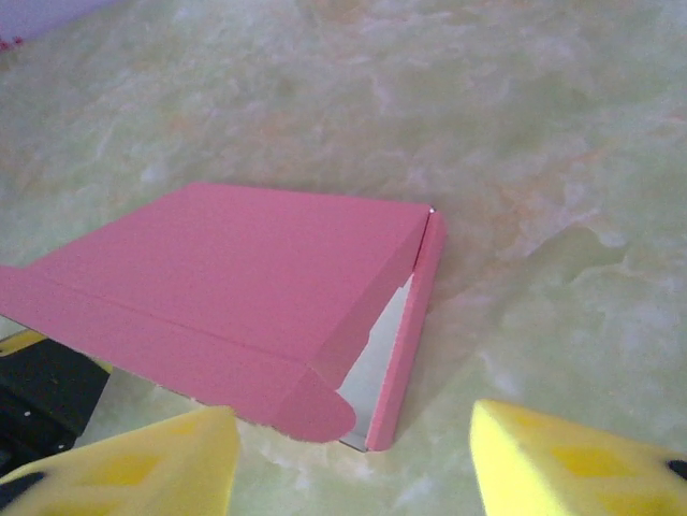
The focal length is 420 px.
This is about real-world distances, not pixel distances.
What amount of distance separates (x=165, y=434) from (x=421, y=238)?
0.164 metres

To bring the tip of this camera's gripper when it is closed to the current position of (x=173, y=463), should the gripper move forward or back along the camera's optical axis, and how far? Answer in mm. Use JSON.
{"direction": "back", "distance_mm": 27}

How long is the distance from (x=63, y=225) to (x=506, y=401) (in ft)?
1.426

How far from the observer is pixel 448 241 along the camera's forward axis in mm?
252

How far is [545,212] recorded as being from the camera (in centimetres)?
23.6

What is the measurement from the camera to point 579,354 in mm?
205

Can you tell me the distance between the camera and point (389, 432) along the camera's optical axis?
0.220 meters

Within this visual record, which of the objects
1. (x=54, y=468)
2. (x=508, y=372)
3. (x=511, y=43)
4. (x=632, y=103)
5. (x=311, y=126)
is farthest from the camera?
(x=311, y=126)

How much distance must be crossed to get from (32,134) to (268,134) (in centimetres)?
37.1

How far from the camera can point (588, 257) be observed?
8.61 inches

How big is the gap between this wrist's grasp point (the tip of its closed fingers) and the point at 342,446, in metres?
0.156

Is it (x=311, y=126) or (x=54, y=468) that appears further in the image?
(x=311, y=126)

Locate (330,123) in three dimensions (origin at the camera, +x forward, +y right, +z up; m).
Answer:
(0.325, -0.013, 0.106)

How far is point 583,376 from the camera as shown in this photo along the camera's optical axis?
0.657 feet

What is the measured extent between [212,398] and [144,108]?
0.412 m

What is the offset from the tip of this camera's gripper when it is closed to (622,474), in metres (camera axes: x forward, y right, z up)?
(-0.029, 0.041, 0.003)

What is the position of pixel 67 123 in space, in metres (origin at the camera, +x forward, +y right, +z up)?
(0.491, -0.332, 0.161)

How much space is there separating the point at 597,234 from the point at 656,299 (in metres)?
0.042

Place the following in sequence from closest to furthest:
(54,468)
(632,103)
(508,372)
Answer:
(54,468) → (508,372) → (632,103)

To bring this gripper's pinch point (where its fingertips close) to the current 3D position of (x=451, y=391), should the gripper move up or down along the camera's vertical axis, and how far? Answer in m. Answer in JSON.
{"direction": "down", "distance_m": 0.034}

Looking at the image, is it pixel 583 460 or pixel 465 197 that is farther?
pixel 465 197

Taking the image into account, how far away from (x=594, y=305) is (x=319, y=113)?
238 mm

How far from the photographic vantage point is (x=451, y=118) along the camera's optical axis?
0.283 m

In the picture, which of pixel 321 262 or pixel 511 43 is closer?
pixel 321 262

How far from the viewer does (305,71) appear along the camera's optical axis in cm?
35.8

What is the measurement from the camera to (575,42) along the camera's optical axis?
0.876 feet

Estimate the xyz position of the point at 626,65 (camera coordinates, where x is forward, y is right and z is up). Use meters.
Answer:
(0.248, 0.168, 0.116)
